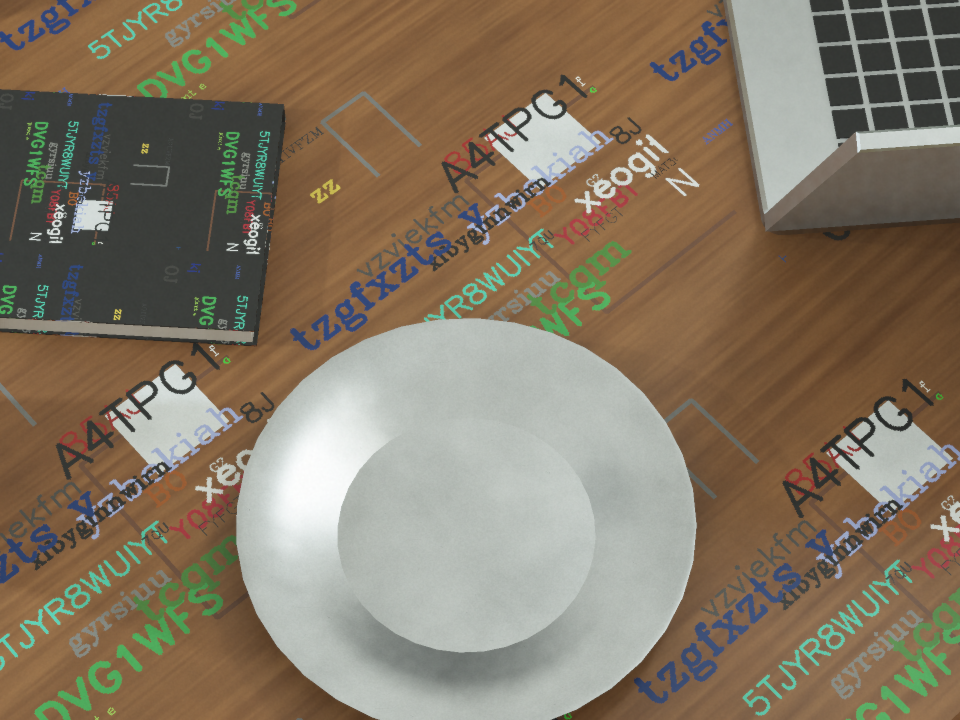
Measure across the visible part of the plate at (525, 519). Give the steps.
True size: about 19.6 cm
Edges: (237, 519), (695, 519)
Size in the image = 695 - 237 = 458 px
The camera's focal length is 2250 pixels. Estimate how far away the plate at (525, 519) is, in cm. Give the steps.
Distance from the camera = focal length * true size / size in the image = 2250 * 19.6 / 458 = 96.3 cm
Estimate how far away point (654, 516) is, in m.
0.97
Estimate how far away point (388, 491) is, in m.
0.99
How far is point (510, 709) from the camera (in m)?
0.92
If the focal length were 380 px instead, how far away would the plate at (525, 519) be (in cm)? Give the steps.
Distance from the camera = focal length * true size / size in the image = 380 * 19.6 / 458 = 16.3 cm
